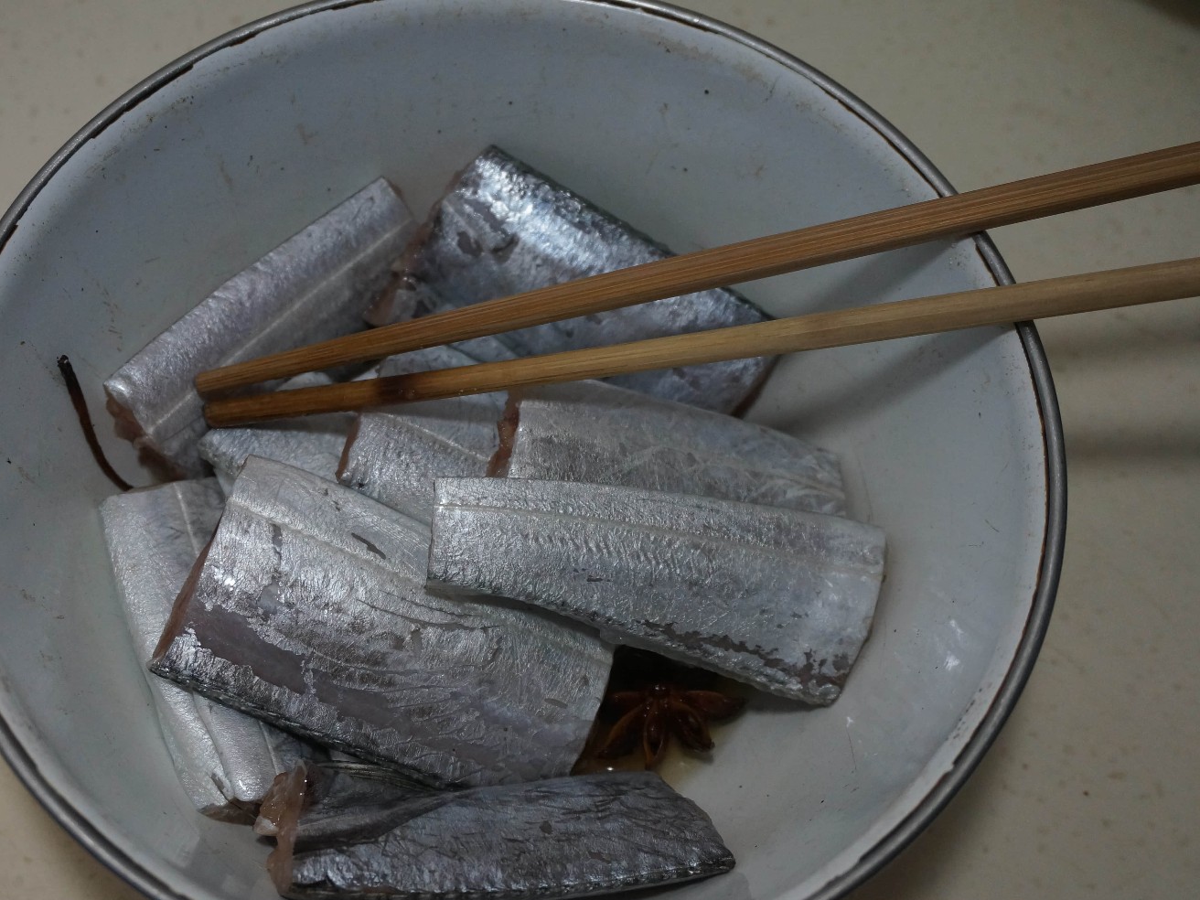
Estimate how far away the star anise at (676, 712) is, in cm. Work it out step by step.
Endpoints: (610, 674), (740, 711)
True size ≈ 2.8 cm
Apparent size = sqrt((740 - 610)^2 + (711 - 674)^2) = 135 px
Focal length ≈ 1620 px
Depth = focal length * true size / apparent size = 1620 * 2.8 / 135 = 33.6 cm
